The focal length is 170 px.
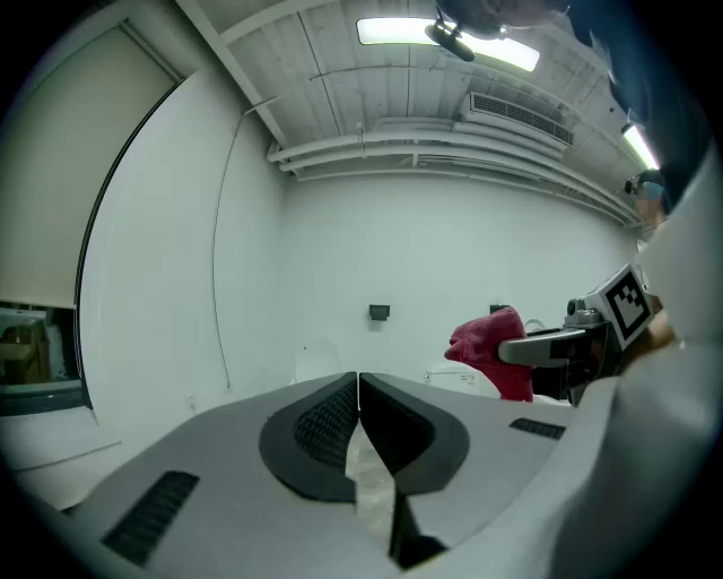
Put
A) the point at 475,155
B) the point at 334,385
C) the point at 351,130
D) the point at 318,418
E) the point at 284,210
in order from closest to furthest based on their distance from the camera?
1. the point at 318,418
2. the point at 334,385
3. the point at 475,155
4. the point at 351,130
5. the point at 284,210

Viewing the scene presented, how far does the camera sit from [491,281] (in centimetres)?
134.9

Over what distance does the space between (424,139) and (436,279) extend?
4.100 feet

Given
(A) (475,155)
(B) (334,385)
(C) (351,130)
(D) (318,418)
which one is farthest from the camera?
(C) (351,130)

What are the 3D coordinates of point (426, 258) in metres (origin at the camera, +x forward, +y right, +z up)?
(1.462, 0.618, 0.285)

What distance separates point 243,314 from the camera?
4.038 feet

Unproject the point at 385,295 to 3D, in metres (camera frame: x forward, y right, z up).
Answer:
(1.481, 0.245, -0.051)

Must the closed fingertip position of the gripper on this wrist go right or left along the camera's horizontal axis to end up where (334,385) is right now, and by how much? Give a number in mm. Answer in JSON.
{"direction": "left", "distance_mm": 21}

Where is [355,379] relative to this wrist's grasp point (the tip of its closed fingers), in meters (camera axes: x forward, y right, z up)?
(-0.013, -0.009, -0.001)

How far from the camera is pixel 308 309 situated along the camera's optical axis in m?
1.573

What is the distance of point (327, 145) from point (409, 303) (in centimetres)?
158.5

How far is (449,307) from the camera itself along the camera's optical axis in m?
1.390

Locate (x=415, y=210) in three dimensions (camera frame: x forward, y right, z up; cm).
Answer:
(152.4, 55.6, 76.8)

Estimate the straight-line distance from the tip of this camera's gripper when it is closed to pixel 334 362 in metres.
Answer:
1.170

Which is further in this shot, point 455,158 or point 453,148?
point 455,158

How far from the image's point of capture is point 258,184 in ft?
4.223

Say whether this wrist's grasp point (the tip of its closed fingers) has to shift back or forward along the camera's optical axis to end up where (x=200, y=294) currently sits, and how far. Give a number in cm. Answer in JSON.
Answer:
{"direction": "forward", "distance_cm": 73.9}

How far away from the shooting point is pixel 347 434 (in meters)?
0.086

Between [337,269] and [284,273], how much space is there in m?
0.564

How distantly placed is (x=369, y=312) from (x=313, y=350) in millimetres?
570

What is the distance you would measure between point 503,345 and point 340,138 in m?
1.741

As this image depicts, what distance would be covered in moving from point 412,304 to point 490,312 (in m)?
0.747

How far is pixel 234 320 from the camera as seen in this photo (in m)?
1.136

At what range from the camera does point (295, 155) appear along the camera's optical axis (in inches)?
55.74

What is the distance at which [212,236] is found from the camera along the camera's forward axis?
91.8 cm

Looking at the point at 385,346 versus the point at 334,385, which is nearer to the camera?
the point at 334,385

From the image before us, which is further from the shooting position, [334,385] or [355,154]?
[355,154]
